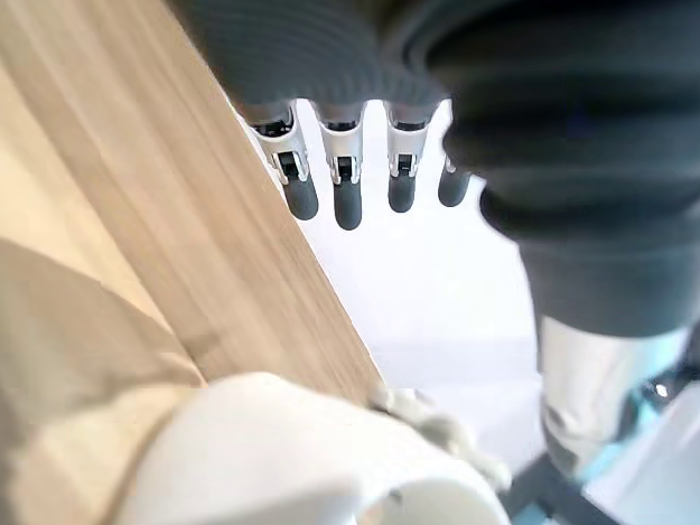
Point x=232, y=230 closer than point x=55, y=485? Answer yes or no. No
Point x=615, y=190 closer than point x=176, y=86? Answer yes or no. Yes
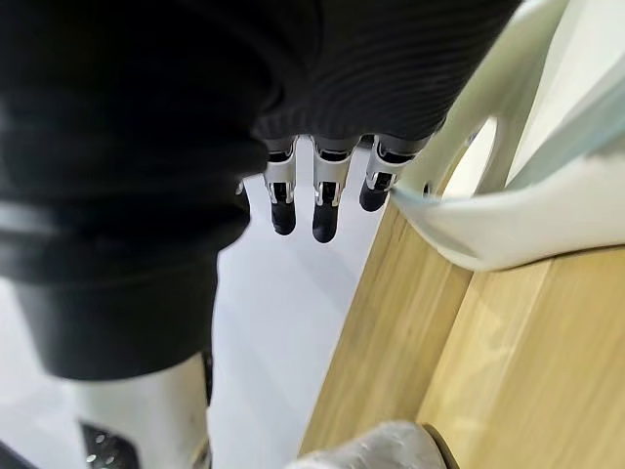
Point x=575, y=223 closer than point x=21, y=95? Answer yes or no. No
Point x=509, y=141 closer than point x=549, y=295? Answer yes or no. No
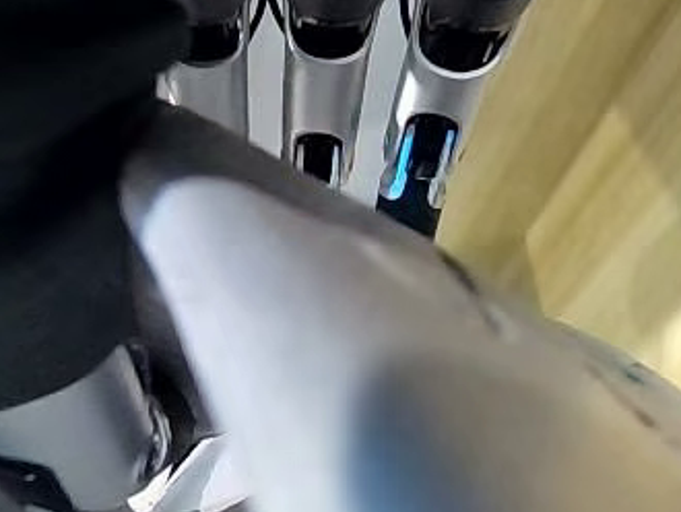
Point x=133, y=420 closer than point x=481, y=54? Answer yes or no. Yes
